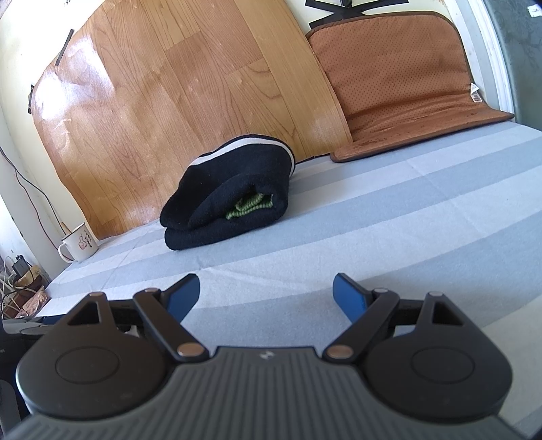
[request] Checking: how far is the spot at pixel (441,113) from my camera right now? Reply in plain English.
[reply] In camera coordinates, the spot at pixel (441,113) has a depth of 32.6 centimetres.
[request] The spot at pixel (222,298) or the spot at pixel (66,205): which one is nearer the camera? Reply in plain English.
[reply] Between the spot at pixel (222,298) and the spot at pixel (66,205), the one closer to the camera is the spot at pixel (222,298).
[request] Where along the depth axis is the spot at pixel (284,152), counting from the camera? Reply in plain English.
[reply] Looking through the camera, the spot at pixel (284,152) is about 32.0 centimetres away.
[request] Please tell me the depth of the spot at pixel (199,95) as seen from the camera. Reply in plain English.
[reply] From the viewpoint of this photo, the spot at pixel (199,95) is 43.8 centimetres away.
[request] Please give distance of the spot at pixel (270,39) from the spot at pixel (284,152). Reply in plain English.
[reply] The distance separating the spot at pixel (270,39) and the spot at pixel (284,152) is roughly 25.1 centimetres.
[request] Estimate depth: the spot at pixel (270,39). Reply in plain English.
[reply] The camera is separated from the spot at pixel (270,39) by 37.5 centimetres.
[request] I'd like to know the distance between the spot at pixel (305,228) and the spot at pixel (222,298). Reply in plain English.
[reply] The actual distance between the spot at pixel (305,228) and the spot at pixel (222,298) is close to 9.4 centimetres.
